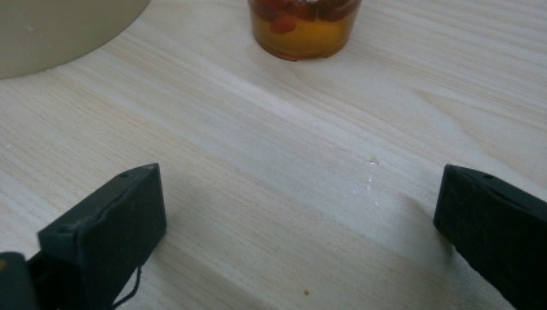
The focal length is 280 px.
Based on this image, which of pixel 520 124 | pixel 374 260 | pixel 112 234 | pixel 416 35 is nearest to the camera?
pixel 112 234

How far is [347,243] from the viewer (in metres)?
0.094

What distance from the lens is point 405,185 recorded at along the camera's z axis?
0.339 feet

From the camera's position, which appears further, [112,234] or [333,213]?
[333,213]

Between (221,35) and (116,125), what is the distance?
0.216 feet

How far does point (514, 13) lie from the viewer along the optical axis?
14.6cm

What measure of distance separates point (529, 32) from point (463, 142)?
0.266 ft

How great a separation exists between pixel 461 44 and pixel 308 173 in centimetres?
10.4

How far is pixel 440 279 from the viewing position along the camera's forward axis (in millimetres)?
89

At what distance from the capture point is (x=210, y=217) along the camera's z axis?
0.098m

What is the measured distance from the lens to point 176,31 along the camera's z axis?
14.1 cm

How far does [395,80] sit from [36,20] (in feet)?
0.501

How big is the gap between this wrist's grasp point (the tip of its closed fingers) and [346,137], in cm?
2.5

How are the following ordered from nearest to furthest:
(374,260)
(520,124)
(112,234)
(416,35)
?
(112,234) < (374,260) < (520,124) < (416,35)

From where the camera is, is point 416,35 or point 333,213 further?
point 416,35

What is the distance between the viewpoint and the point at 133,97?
0.402 ft

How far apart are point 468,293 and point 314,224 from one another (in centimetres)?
5.2

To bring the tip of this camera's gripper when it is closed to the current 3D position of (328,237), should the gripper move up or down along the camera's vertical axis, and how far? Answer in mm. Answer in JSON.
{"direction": "down", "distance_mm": 21}

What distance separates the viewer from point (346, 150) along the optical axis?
0.361 feet

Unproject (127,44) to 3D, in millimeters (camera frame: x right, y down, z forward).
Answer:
(-72, -54, 137)

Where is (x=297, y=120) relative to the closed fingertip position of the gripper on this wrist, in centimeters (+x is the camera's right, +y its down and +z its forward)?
(0.1, -2.1, 0.4)

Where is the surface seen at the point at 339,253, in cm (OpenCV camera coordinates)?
(2.2, 3.3, 9.3)

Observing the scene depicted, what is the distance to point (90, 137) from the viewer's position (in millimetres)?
113

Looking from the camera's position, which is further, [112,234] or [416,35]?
[416,35]

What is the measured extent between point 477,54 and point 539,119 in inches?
1.55

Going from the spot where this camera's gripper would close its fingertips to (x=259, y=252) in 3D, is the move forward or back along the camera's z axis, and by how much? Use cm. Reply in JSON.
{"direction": "back", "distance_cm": 1.9}

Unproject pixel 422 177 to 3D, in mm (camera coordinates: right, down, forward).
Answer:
(56, 9, 105)
